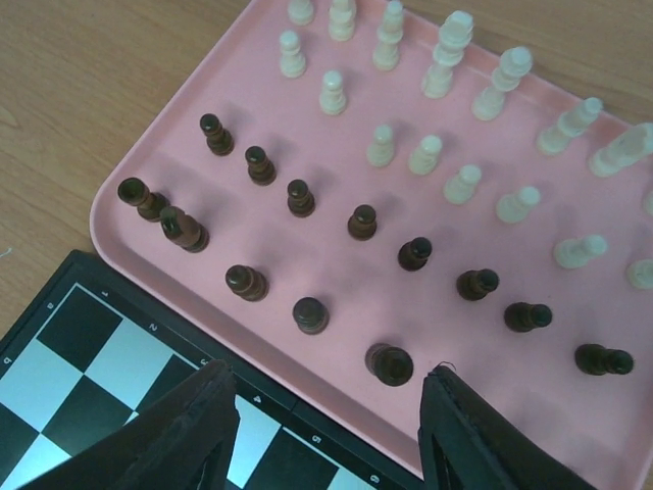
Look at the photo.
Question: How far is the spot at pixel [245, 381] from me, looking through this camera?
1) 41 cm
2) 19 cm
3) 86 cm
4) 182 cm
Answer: 2) 19 cm

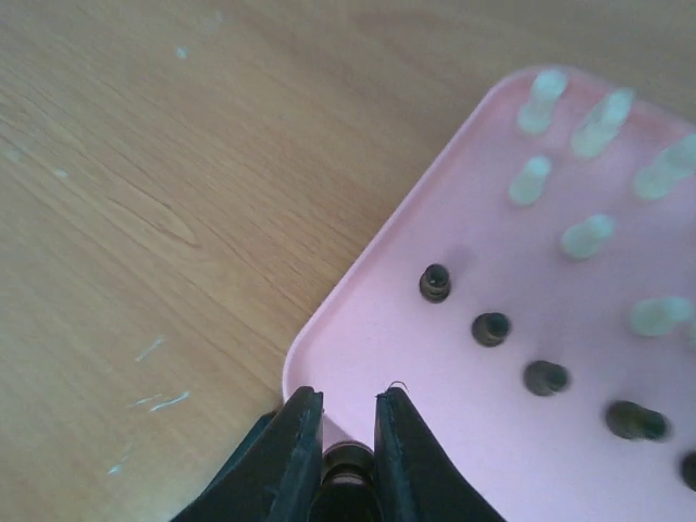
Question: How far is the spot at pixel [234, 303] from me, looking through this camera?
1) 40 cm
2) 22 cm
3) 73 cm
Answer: 2) 22 cm

